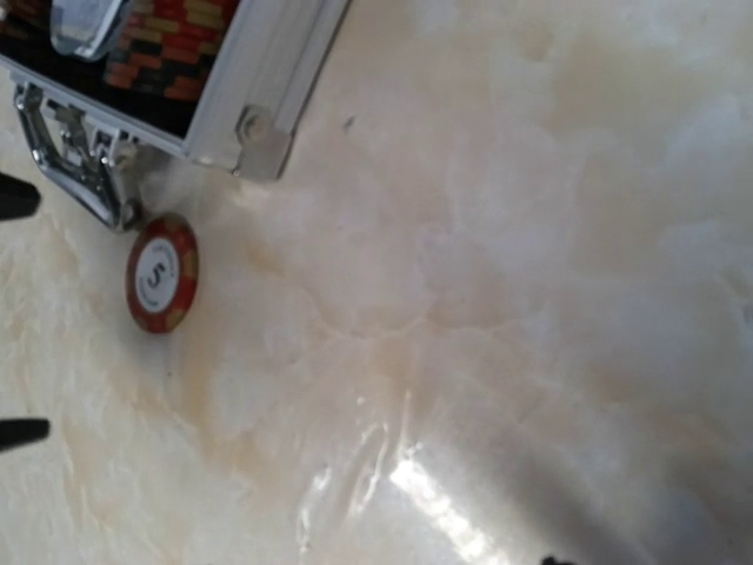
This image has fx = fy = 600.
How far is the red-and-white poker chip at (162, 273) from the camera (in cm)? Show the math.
Physical size ≈ 4.0 cm
Endpoints: (162, 217), (162, 332)
Size in the image = 332 − 217 = 115 px
Distance from the camera = focal length × physical size / size in the image = 600 × 4.0 / 115 = 20.9 cm
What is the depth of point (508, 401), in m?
0.126
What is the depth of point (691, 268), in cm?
10.7
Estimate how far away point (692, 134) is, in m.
0.108
